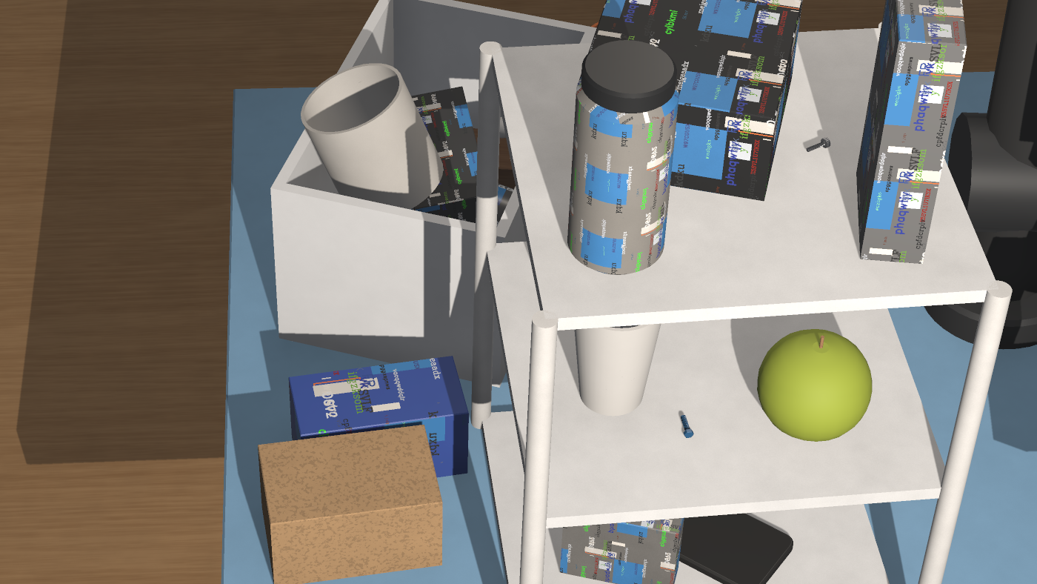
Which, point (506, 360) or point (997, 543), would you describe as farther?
point (997, 543)

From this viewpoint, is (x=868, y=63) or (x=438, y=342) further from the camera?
(x=438, y=342)

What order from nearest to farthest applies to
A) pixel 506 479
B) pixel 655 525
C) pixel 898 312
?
pixel 655 525
pixel 506 479
pixel 898 312

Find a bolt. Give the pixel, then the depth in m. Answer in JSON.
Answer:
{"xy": [823, 143], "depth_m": 1.555}

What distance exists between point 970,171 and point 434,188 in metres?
0.449

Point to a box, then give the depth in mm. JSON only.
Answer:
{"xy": [908, 126], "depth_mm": 1397}

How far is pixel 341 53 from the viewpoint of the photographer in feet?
11.837

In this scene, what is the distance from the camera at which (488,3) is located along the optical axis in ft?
12.212

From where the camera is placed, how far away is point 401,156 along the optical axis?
1.868 m

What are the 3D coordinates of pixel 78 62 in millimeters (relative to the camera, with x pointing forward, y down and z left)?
(3570, -363, 696)

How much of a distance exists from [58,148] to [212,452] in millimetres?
689

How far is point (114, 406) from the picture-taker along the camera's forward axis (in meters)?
3.014

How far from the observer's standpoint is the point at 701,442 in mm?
1609

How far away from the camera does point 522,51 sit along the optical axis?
1630 millimetres

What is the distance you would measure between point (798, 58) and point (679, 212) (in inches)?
7.82

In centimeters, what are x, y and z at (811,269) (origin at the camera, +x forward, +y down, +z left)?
(146.5, -1.5, -19.0)

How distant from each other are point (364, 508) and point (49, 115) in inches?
74.82

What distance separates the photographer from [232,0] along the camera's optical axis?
145.92 inches

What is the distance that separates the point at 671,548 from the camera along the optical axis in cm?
171.1
